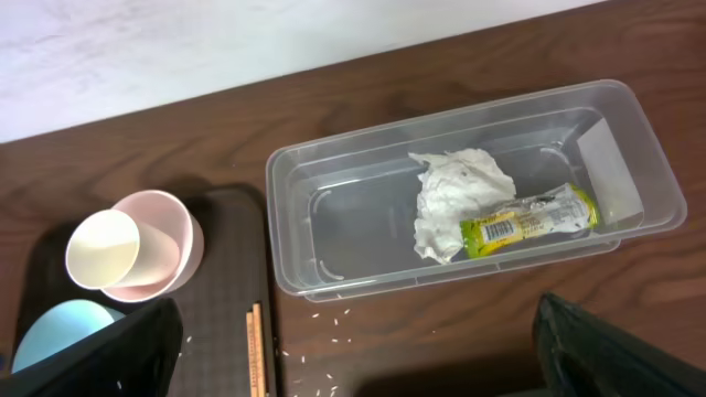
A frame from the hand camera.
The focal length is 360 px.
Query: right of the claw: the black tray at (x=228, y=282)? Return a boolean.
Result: False
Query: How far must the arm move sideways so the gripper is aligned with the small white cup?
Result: 8.6 inches left
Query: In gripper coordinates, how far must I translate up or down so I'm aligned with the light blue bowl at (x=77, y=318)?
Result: 8.5 inches down
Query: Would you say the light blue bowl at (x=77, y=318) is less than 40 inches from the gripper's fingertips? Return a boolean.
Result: True
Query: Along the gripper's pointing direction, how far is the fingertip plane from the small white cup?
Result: 8.3 inches
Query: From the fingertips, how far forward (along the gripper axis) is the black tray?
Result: 9.9 inches
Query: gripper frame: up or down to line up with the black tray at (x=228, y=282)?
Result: Down
